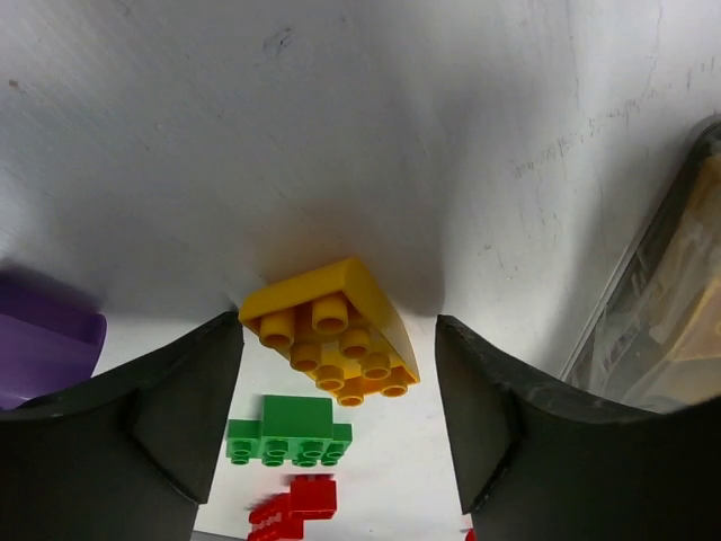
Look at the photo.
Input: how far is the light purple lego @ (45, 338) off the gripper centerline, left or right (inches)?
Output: left 3.0
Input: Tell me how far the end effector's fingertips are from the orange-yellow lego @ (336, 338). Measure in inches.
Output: 0.9
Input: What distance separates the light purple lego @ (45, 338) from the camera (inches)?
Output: 4.6
